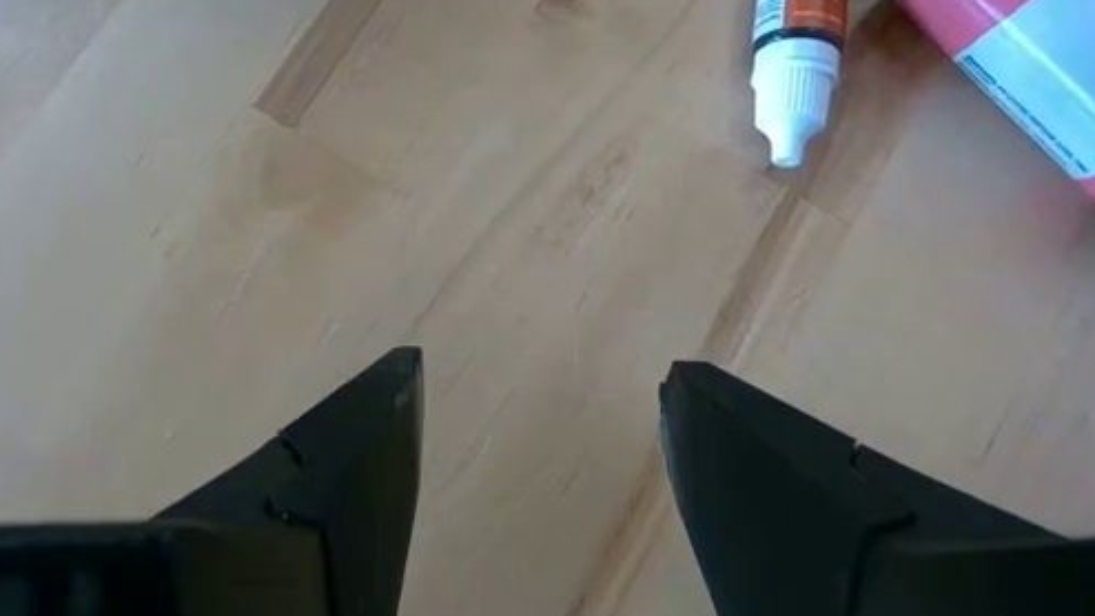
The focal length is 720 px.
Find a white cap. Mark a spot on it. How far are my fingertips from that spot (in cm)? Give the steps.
Where the fingertips would meet: pixel (548, 383), depth ≈ 11.0 cm
White cap: pixel (799, 60), depth ≈ 15.0 cm
Forward = object depth - fingertip depth = 15.0 - 11.0 = 4.0 cm
Right of the fingertips ≈ 5.7 cm
Down from the fingertips ≈ -6.1 cm
Total distance = √(forward² + right² + down²) = √(4.0² + 5.7² + (-6.1)²) = 9.3 cm
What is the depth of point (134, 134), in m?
0.168
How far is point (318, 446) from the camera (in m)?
0.072
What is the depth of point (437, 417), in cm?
15.4
